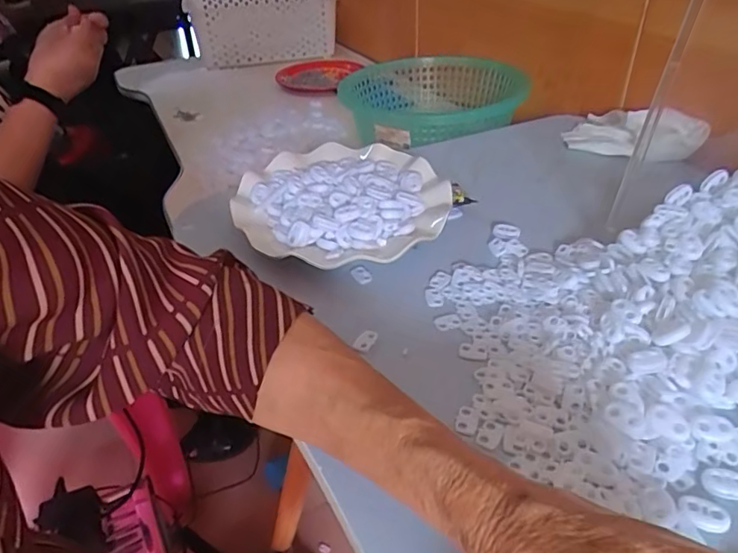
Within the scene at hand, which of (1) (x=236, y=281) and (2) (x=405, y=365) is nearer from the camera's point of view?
(1) (x=236, y=281)

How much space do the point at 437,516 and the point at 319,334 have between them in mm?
106

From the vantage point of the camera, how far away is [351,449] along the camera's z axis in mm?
254

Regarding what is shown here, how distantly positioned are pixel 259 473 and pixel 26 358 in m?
0.862

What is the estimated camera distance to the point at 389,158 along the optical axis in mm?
537

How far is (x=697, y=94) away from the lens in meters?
0.476

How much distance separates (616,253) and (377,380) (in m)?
0.229

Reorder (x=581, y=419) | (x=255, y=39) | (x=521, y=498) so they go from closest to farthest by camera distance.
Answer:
(x=521, y=498), (x=581, y=419), (x=255, y=39)

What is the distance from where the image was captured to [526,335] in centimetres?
36.1

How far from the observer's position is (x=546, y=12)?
62.9 cm

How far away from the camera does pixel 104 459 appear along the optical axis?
1142 mm

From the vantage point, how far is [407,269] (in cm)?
42.7

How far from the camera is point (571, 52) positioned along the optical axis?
29.89 inches

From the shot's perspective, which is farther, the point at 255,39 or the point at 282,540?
the point at 255,39

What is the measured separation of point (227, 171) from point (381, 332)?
44.8cm

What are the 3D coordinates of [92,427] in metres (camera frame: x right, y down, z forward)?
(-0.577, 0.315, 1.139)

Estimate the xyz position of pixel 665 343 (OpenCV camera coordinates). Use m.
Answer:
(0.179, 0.041, 0.330)

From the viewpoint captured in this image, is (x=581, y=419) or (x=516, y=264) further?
(x=516, y=264)

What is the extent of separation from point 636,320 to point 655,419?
0.075m

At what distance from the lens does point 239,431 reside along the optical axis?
1.172 metres

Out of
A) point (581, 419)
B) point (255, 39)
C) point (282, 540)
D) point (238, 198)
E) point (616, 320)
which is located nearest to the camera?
point (581, 419)

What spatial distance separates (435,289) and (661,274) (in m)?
0.153

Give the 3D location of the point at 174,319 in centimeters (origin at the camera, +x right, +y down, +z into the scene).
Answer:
(-10.1, 2.2, 28.5)
